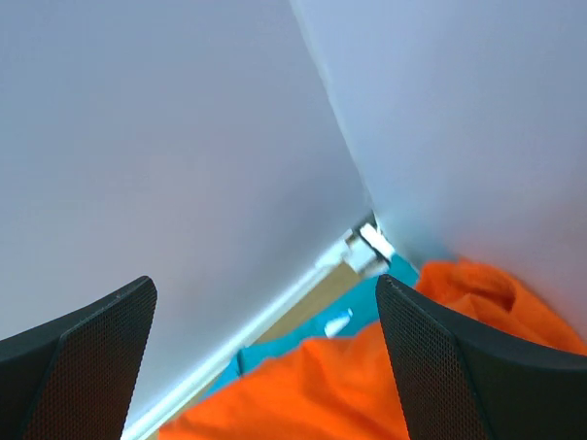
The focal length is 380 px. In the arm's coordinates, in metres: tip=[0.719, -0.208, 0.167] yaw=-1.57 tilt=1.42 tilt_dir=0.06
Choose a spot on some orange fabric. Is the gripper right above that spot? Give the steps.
Orange fabric: at (320, 405)
Going straight down, the gripper lands at: (329, 342)
Offset right in the picture ~ -0.009 m
Offset up in the picture ~ -0.033 m
Picture right, in the arm's axes = (cos(yaw), sin(yaw)) = (cos(-1.57), sin(-1.57)) = (0.001, -1.000)
Picture up, in the arm's axes = (-sin(yaw), cos(yaw)) = (1.000, 0.001)
Move = offset right * picture right + offset up * picture up = -0.009 * (0.001, -1.000) + (-0.033) * (1.000, 0.001) = (-0.033, 0.009) m
Target = tip + move = (0.719, -0.208) + (-0.033, 0.009) = (0.686, -0.199) m
Distance to move = sqrt((-0.033)**2 + 0.009**2) = 0.034 m
Lined up (within 0.02 m)? 0.034 >= 0.02, so no
